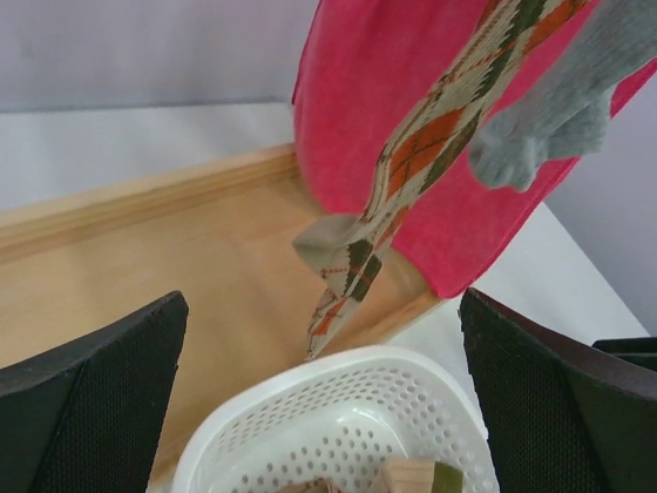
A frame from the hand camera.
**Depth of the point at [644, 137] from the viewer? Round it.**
About 26 inches

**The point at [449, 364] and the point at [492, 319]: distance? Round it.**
About 15 inches

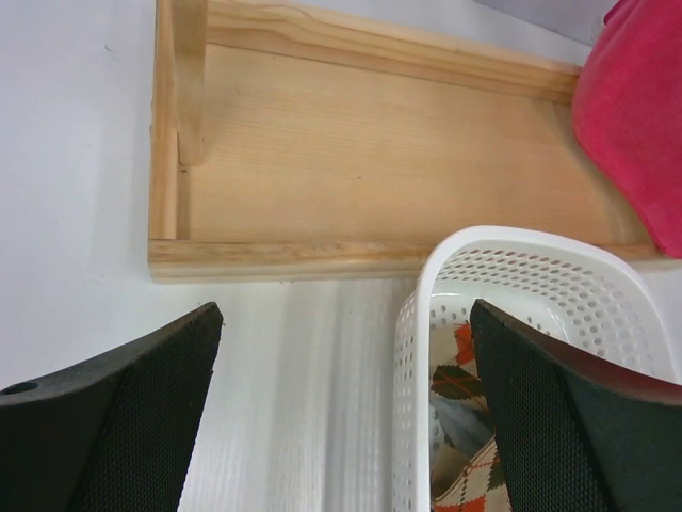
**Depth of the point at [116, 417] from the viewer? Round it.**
About 3 inches

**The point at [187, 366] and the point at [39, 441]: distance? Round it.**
About 2 inches

